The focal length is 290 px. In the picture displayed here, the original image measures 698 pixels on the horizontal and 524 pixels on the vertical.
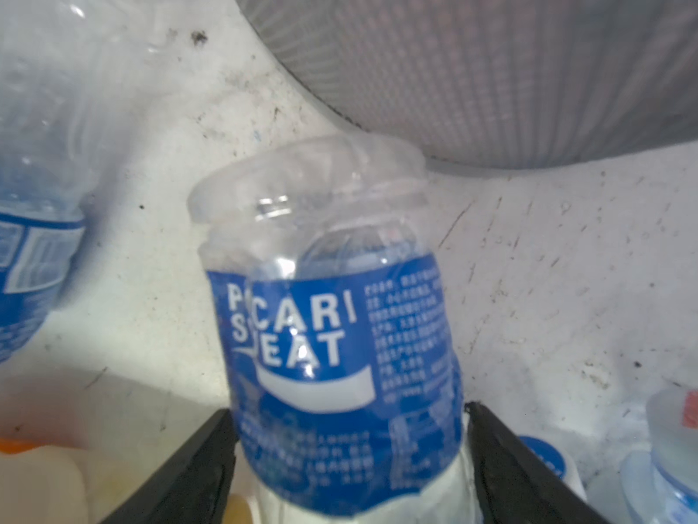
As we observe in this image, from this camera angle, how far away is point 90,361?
0.392 ft

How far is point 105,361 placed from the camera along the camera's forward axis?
120mm

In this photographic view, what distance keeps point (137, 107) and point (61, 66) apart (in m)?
0.031

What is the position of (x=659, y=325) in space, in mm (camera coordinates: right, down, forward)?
(128, 24, 122)

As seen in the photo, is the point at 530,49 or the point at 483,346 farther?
the point at 483,346

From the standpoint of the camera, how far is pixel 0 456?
9.8cm

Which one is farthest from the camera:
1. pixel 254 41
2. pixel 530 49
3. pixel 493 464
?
pixel 254 41

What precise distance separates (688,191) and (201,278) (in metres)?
0.199

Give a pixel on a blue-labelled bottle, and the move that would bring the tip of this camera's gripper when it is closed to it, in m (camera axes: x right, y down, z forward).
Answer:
[332,339], offset (-0.002, -0.034, -0.041)

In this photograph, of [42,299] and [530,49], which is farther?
[42,299]

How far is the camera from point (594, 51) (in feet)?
0.142

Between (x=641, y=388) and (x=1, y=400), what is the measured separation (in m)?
0.262

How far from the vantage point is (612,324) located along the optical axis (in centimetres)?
12.2

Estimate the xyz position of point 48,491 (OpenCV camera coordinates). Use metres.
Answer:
(-0.101, 0.072, 0.100)

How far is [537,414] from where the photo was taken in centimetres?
12.4

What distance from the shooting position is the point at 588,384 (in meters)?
0.123

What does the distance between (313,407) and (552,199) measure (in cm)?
11.8

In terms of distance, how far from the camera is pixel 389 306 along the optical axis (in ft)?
0.186
